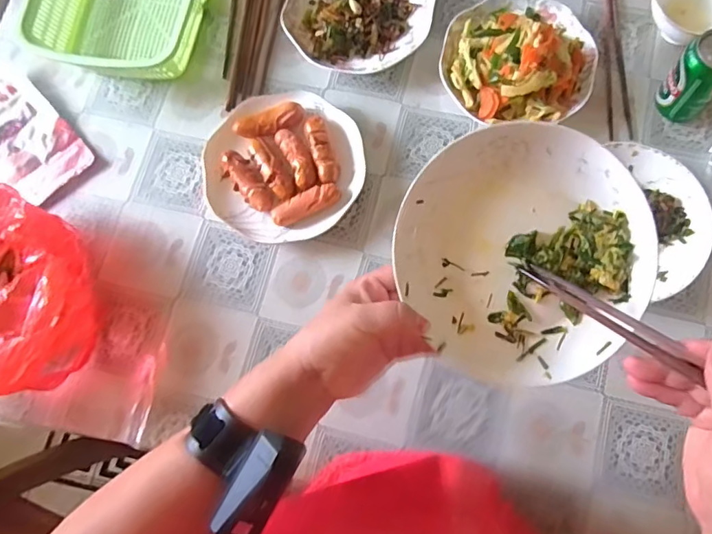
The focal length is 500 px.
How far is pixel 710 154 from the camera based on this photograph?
0.578 metres

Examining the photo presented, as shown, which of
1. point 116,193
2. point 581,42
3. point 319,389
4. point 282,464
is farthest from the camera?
point 116,193

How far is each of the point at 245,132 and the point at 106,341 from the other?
314 millimetres

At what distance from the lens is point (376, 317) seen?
1.176ft

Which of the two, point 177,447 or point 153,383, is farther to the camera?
point 153,383

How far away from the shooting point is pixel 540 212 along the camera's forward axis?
38.5 centimetres

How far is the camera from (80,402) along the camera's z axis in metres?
0.682

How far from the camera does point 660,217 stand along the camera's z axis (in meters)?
0.563

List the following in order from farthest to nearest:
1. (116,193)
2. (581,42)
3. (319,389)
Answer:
(116,193), (581,42), (319,389)

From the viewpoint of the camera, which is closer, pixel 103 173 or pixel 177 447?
pixel 177 447

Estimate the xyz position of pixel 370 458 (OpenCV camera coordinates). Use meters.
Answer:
(0.020, 0.212, 0.558)

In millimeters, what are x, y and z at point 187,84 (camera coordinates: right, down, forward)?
(-226, -255, 747)

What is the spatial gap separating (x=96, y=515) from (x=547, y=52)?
62.9cm

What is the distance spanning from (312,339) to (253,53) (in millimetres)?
523

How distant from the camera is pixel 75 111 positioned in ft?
2.498

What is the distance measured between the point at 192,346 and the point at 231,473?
0.325 metres

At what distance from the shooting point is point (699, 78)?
0.530 metres

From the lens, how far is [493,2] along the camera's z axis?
66.5 centimetres

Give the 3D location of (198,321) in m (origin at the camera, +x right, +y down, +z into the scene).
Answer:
(-0.188, 0.067, 0.662)

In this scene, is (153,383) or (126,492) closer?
(126,492)

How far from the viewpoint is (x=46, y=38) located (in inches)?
29.71

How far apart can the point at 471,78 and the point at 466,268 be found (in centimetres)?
33.6

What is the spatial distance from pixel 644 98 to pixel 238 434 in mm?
638
